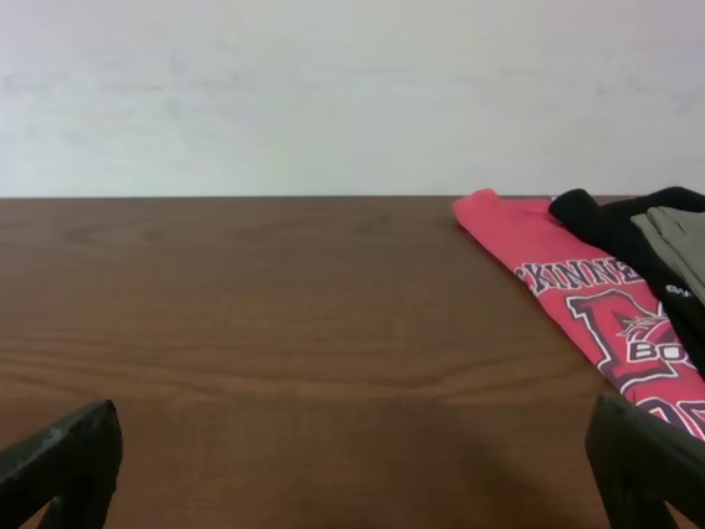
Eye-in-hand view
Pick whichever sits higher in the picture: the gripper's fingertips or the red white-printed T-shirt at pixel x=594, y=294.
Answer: The red white-printed T-shirt at pixel x=594, y=294
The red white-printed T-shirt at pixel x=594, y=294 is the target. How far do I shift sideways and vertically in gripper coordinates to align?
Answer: Right by 20.8 centimeters; down by 12.3 centimeters
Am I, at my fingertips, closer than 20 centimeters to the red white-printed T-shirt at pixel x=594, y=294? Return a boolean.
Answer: False
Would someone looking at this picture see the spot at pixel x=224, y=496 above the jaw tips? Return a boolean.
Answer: False
